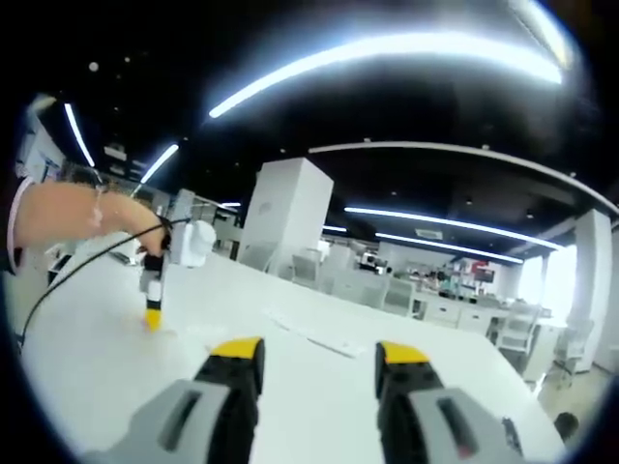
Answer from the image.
how far away is the surface at (312, 336) from the camera in this shot
A rough figure will do.
460 millimeters.
How long would a straight line from the surface at (412, 210) to the surface at (191, 371) be? A rough figure will do.
4869 millimeters.
Let me know the depth of the surface at (428, 157). A rough figure will do.
2455 millimeters.
Work out how far the surface at (468, 372) is from the camera's viewpoint. A rough figure will do.
310 millimeters.
What's the range from the camera to the surface at (412, 210)? A rough figure will do.
4315 millimeters.
Which is the more distant of the surface at (191, 371) and the surface at (409, 328)?
The surface at (409, 328).
